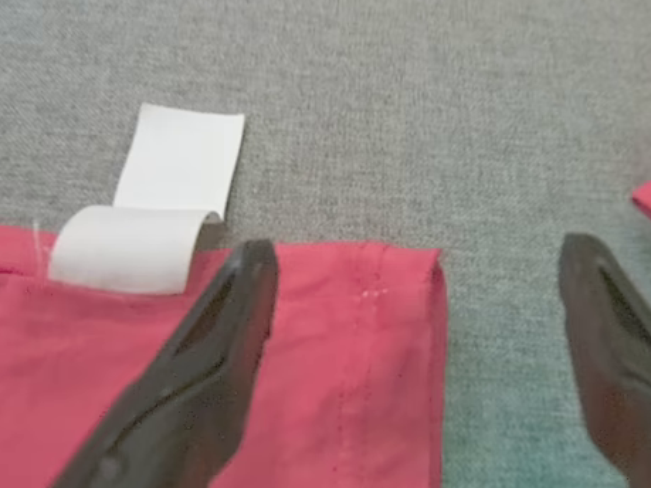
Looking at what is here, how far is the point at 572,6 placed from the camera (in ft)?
0.682

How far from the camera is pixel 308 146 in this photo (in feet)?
0.566

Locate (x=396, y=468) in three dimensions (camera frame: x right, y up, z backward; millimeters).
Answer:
(13, -40, -127)

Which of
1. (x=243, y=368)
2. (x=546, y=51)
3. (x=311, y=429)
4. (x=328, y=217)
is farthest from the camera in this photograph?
(x=546, y=51)

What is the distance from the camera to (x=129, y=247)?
0.466 feet

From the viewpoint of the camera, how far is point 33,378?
0.137 meters

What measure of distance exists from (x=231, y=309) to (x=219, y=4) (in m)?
0.133

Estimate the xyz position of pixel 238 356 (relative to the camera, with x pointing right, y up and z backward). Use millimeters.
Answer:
(-10, -14, -89)

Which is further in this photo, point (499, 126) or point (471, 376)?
point (499, 126)

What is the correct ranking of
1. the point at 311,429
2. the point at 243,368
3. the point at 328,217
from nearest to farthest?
the point at 243,368 < the point at 311,429 < the point at 328,217

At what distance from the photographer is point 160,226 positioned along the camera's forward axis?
0.144m

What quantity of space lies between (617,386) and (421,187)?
0.305 feet

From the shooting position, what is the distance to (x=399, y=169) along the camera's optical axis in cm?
17.0

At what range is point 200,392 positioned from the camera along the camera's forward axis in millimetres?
82

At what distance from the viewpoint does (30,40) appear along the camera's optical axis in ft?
0.630

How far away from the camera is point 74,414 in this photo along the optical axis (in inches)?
5.28

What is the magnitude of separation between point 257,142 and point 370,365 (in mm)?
66

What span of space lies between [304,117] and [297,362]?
2.66 inches

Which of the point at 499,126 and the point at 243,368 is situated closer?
the point at 243,368

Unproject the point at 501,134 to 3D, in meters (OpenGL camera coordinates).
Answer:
(0.046, 0.028, -0.176)

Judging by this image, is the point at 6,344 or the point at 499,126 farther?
the point at 499,126

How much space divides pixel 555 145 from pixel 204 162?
0.288ft

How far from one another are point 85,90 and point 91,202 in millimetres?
36
